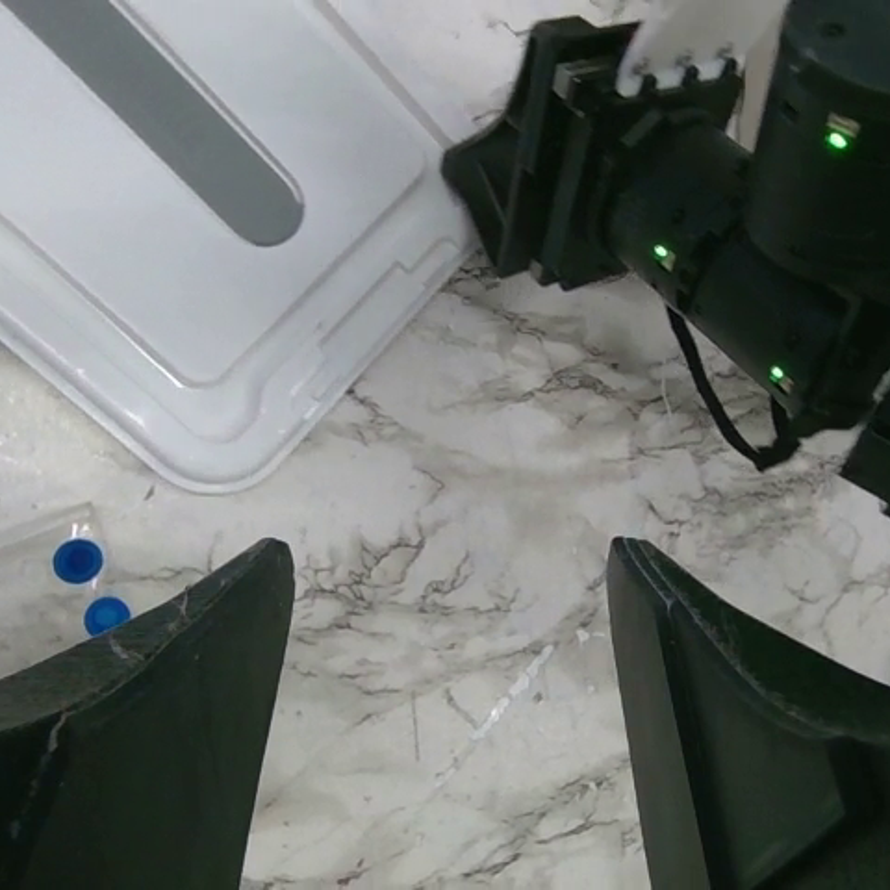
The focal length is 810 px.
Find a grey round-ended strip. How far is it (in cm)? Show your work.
Pixel: (164, 121)
Endpoints: (133, 131), (186, 78)
Apparent size = √((186 − 133)² + (131 − 78)²) = 75 px
Actual size ≈ 3.1 cm
Distance from the camera = focal length × actual size ÷ apparent size = 810 × 3.1 ÷ 75 = 33.5 cm
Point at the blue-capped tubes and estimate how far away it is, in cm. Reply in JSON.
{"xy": [78, 562], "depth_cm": 23.6}
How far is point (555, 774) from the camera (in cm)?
39.8
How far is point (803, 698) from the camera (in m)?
0.075
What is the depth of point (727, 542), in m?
0.453
